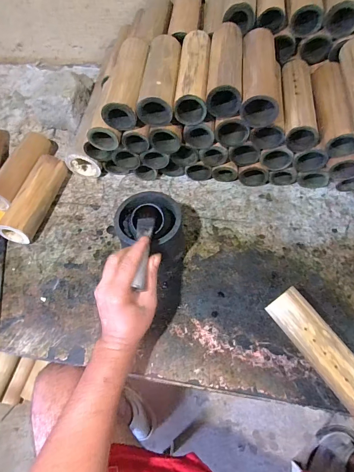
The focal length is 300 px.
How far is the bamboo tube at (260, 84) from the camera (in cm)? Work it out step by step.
Edges: (260, 28), (260, 128)
True size ~ 16.6 cm
Size in pixels = 128 - 28 = 100 px
Depth = focal length * true size / size in pixels = 300 * 16.6 / 100 = 49.8 cm
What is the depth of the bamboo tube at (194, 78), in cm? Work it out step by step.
Edges: (194, 30), (189, 126)
True size ~ 16.4 cm
Size in pixels = sqrt((194 - 189)**2 + (126 - 30)**2) = 96 px
Depth = focal length * true size / size in pixels = 300 * 16.4 / 96 = 51.2 cm
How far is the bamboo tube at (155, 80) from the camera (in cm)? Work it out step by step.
Edges: (164, 34), (153, 127)
True size ~ 15.9 cm
Size in pixels = sqrt((164 - 153)**2 + (127 - 34)**2) = 94 px
Depth = focal length * true size / size in pixels = 300 * 15.9 / 94 = 50.7 cm
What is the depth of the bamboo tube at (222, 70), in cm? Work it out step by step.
Edges: (225, 22), (223, 118)
True size ~ 15.7 cm
Size in pixels = sqrt((225 - 223)**2 + (118 - 22)**2) = 96 px
Depth = focal length * true size / size in pixels = 300 * 15.7 / 96 = 49.1 cm
